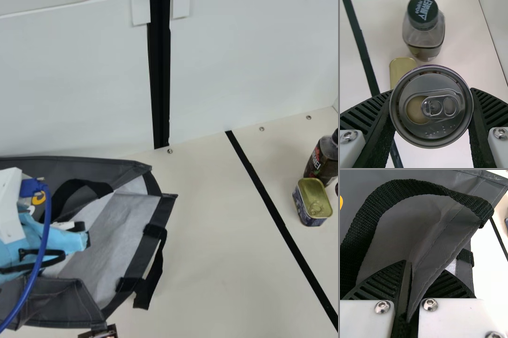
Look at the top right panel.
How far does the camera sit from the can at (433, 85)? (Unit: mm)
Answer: Around 92 millimetres.
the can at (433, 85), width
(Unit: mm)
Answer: It measures about 55 millimetres.
